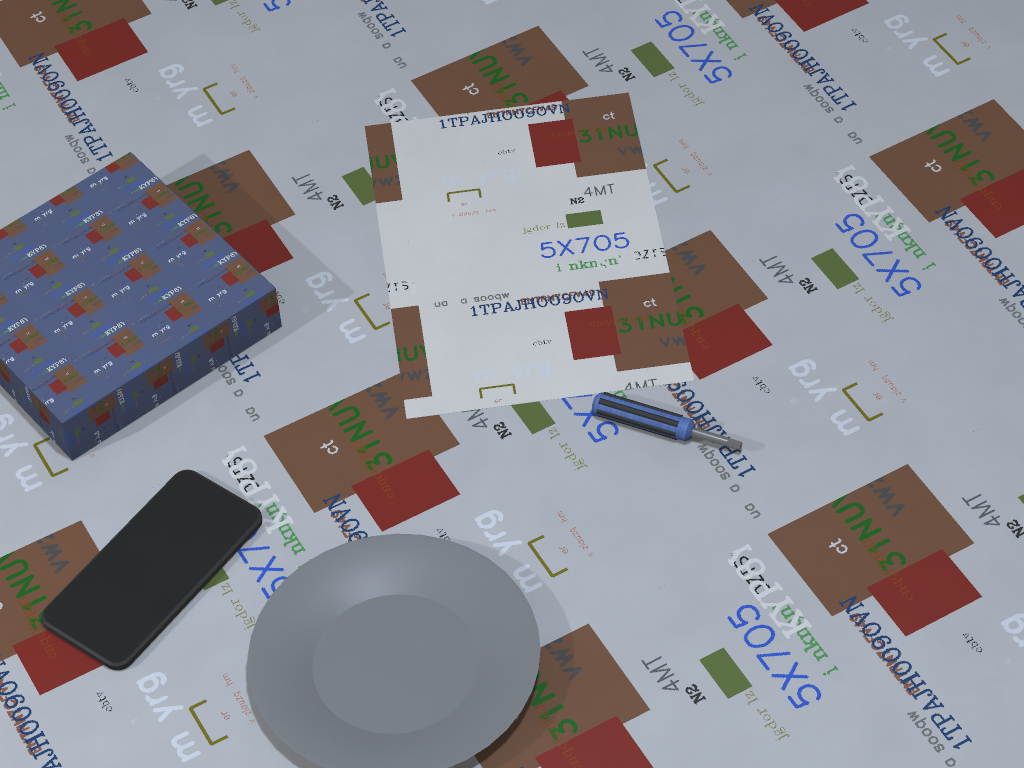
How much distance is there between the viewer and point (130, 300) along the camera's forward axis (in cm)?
207.5

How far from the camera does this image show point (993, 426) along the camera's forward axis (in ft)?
6.646

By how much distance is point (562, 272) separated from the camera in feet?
7.002

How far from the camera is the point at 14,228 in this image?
6.972 ft

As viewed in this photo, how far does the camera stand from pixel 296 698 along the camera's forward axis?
189.4 centimetres

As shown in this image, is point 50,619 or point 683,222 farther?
point 683,222

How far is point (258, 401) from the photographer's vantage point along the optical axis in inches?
81.45

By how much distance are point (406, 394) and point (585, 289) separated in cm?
16.3

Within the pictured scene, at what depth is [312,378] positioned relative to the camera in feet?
6.825

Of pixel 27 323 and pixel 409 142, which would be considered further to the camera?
pixel 409 142

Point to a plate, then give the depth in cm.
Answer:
(394, 654), 192.0 cm

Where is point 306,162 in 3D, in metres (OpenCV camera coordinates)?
(-0.160, -0.172, 2.217)

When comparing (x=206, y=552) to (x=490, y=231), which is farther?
(x=490, y=231)

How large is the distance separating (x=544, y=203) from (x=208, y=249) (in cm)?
26.3

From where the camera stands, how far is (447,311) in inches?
83.26

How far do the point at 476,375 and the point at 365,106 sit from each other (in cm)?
29.2

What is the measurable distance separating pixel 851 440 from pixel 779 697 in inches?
8.78

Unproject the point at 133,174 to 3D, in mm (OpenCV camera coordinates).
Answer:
(-286, -158, 2155)

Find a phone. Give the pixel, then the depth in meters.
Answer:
[151, 569], 1.968 meters
